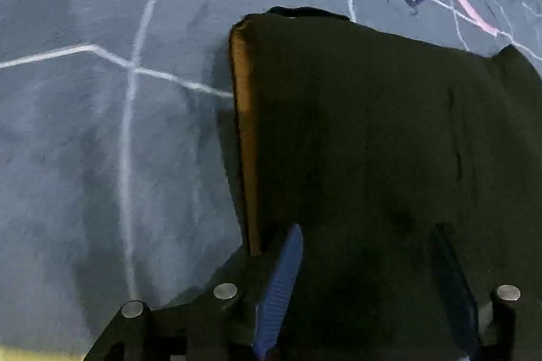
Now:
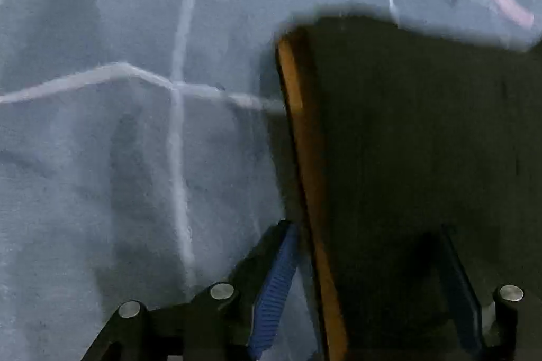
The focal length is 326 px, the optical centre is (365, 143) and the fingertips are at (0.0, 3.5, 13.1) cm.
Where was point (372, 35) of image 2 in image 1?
[321, 33]
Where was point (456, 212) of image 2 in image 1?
[395, 212]
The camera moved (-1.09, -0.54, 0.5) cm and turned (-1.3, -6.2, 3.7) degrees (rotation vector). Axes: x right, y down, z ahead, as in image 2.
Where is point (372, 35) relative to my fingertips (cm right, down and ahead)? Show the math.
Same point in image 1: (321, 33)
Lens distortion: too large to triangulate
Depth by eye ~ 12.3 cm
Right of the camera = (x - centre x) * depth / focal length = (372 - 365) * 12.3 / 326 = 0.3 cm
Down from the camera = (y - centre y) * depth / focal length = (35 - 143) * 12.3 / 326 = -4.1 cm
From the fingertips = (right, down, depth) - fingertips = (0.3, -4.1, 12.3) - (0.0, 3.5, 13.1) = (0.3, -7.6, -0.8) cm
Between the fingers? no
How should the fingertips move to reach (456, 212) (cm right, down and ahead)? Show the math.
Same point in image 1: (395, 212)
Lens distortion: too large to triangulate
Depth by eye ~ 12.9 cm
Right of the camera ~ 3.8 cm
Down from the camera ~ 2.9 cm
From the fingertips = (right, down, depth) - fingertips = (3.8, 2.9, 12.9) - (0.0, 3.5, 13.1) = (3.8, -0.6, -0.2) cm
Between the fingers? maybe
